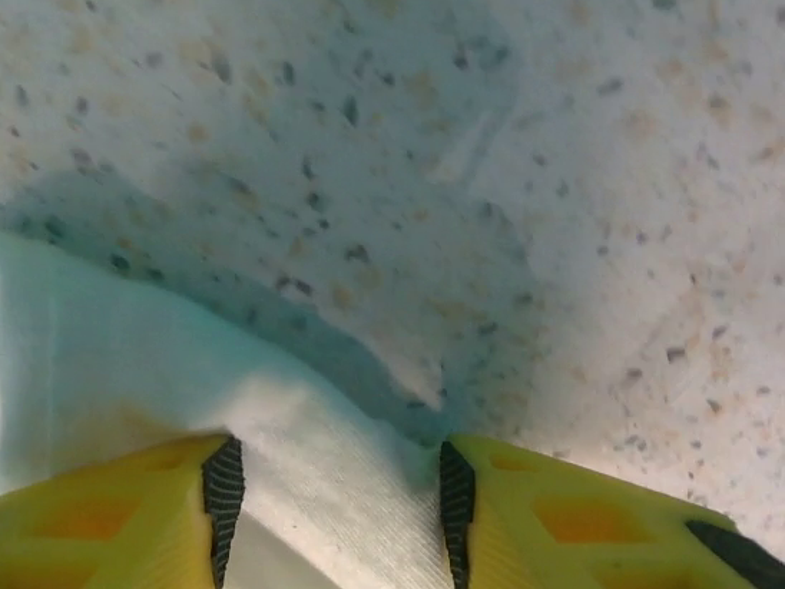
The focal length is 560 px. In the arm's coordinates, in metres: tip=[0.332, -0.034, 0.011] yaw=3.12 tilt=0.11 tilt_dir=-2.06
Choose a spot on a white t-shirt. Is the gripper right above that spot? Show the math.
White t-shirt: at (341, 486)
Going straight down, the gripper lands at: (334, 460)
Error right in the image ≈ 0.001 m
Error up in the image ≈ -0.004 m
Image right, in the arm's axes = (cos(yaw), sin(yaw)) = (cos(3.12), sin(3.12)) = (-1.000, 0.022)
Image up, in the arm's axes = (-sin(yaw), cos(yaw)) = (-0.022, -1.000)
Move = error right × image right + error up × image up = 0.001 × (-1.000, 0.022) + (-0.004) × (-0.022, -1.000) = (-0.001, 0.004) m
New position = tip + move = (0.332, -0.034) + (-0.001, 0.004) = (0.331, -0.030) m
Distance to move = √((-0.001)² + 0.004²) = 0.004 m
Lined up (within 0.02 m)? 0.004 < 0.02, so yes
